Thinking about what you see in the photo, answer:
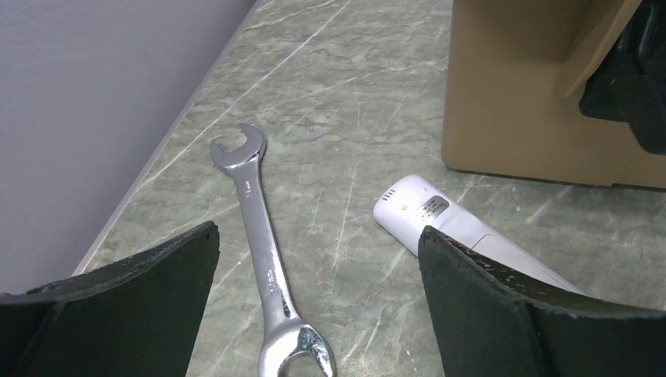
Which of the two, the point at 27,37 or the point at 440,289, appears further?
the point at 27,37

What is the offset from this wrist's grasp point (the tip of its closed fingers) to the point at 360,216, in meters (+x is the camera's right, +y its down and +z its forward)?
(0.027, 0.001, 0.096)

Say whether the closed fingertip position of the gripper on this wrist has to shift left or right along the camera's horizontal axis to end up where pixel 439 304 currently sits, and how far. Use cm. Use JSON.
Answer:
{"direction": "right", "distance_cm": 4.5}

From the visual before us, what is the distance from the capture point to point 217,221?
265mm

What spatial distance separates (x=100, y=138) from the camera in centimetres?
29.9

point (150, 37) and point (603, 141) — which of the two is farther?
point (150, 37)

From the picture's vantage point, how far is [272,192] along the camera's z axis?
0.888ft

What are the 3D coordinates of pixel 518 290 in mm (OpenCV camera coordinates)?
(45, 24, 81)

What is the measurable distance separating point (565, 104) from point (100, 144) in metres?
0.349

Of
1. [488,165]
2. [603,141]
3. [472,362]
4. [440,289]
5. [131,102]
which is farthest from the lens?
[131,102]

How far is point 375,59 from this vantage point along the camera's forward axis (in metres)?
0.336

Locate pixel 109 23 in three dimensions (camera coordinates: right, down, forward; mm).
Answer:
(-193, -145, 291)

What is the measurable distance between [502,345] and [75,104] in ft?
1.096

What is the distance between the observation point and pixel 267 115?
0.320 m

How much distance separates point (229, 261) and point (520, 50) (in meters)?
0.216

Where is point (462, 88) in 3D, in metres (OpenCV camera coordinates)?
(0.069, -0.055, 0.180)

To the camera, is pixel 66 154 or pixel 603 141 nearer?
pixel 603 141

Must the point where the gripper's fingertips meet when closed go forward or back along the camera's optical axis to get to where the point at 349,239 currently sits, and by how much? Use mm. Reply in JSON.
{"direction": "forward", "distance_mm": 88}

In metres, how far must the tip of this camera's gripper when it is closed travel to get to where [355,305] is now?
0.086

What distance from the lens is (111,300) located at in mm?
77

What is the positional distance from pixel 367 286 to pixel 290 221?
75 mm

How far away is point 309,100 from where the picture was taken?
1.054 ft

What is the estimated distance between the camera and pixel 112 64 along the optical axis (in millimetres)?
299

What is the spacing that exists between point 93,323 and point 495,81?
0.600 feet

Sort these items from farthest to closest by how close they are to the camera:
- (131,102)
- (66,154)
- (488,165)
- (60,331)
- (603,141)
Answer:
1. (131,102)
2. (66,154)
3. (488,165)
4. (603,141)
5. (60,331)

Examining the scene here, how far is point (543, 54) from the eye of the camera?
0.147 metres

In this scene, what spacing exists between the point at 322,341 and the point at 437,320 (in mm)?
96
